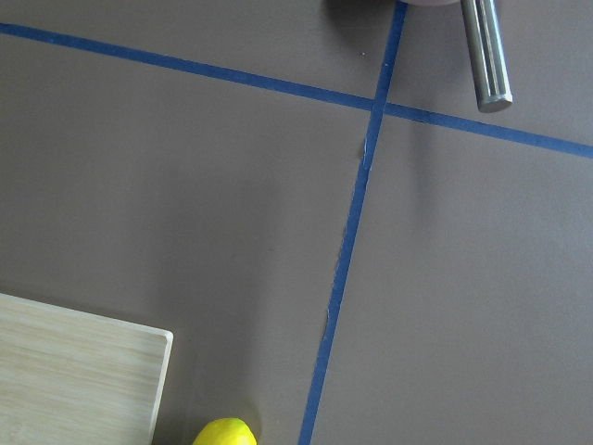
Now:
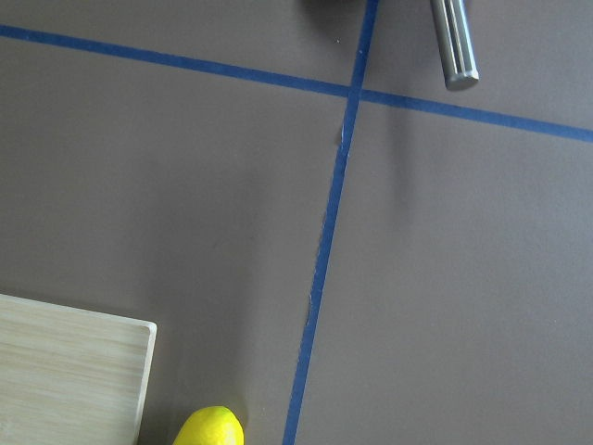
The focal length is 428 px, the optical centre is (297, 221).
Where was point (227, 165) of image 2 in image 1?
[248, 175]
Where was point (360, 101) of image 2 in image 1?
[384, 115]
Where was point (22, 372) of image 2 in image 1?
[37, 376]
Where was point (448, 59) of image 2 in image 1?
[482, 80]
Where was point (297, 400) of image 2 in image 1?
[312, 414]
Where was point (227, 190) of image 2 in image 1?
[247, 201]
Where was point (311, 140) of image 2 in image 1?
[334, 153]
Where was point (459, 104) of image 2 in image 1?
[484, 121]
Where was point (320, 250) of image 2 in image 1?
[339, 264]
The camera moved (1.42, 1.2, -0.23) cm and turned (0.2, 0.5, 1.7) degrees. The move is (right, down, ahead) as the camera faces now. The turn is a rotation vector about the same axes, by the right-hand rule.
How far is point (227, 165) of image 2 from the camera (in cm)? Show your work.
Same point in image 1: (248, 175)
Lens distortion: small
Without the rotation = (248, 175) rotated by (-0.2, -0.5, -1.7) degrees = (243, 178)
Shift in x = 243 - 227 = 16 px
Pixels from centre = 243 - 297 = -54 px
Depth = (focal length * move right - pixels from centre * move ahead) / shift = (428 * 1.42 - (-54) * (-0.23)) / 16 = (607.76 - 12.42) / 16 = 595.34 / 16 = 37.2 cm
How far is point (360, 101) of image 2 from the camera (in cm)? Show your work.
Same point in image 1: (384, 115)
Lens distortion: small
Without the rotation = (384, 115) rotated by (-0.2, -0.5, -1.7) degrees = (377, 114)
Shift in x = 377 - 360 = 17 px
Pixels from centre = 377 - 297 = 80 px
Depth = (focal length * move right - pixels from centre * move ahead) / shift = (428 * 1.42 - 80 * (-0.23)) / 17 = (607.76 - (-18.4)) / 17 = 626.16 / 17 = 36.8 cm
